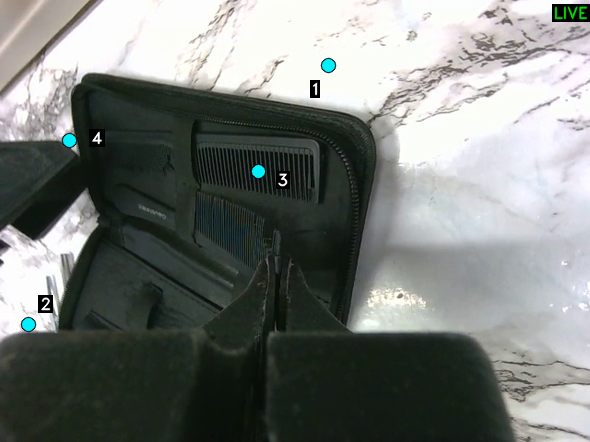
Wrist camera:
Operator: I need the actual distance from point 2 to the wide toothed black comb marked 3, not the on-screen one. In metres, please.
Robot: The direct distance between point 2 and the wide toothed black comb marked 3 works out to 0.443 m.
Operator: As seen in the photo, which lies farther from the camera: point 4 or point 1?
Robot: Of point 4 and point 1, the one farther from the camera is point 4.
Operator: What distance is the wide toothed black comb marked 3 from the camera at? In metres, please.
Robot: From the lens, the wide toothed black comb marked 3 is about 0.176 m away.
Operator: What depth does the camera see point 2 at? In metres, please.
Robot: The camera sees point 2 at a depth of 0.446 m.
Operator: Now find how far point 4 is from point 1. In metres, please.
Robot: The distance from point 1 to point 4 is 0.254 m.
